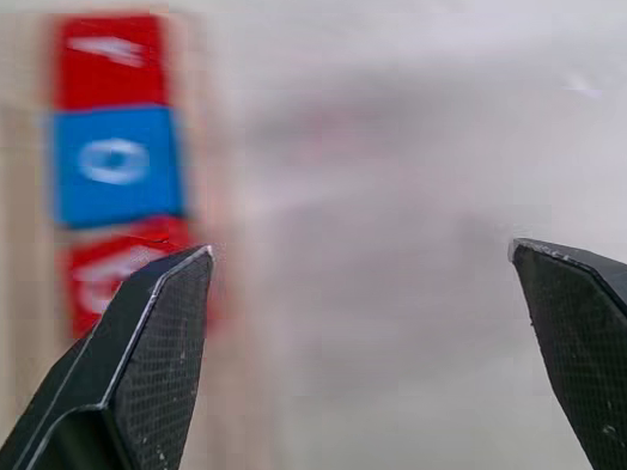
How far into the scene is the spot at (251, 337), counting from the camera? In inches, please. Tell me briefly. -> The depth is 4.8 inches.
Which one is deeper in the image, the spot at (536, 246) or the spot at (172, 201)? Tell me briefly. -> The spot at (172, 201) lies farther out.
So how far away from us is the spot at (18, 84) in this picture? In inches, please. Tell me briefly. -> The depth is 5.1 inches.
For this image, is the spot at (275, 242) less than 2 inches away from the camera? Reply YES or NO. -> NO
What's the distance between the spot at (536, 246) and the spot at (172, 201)? In inches, please. Tell me briefly. -> Roughly 3.5 inches.
Looking at this photo, what's the depth of the spot at (96, 7)? In inches, please. Tell me briefly. -> I'd estimate 5.6 inches.
depth from camera for the spot at (43, 345)
In inches, please. Tell me briefly. -> 4.5 inches or so.
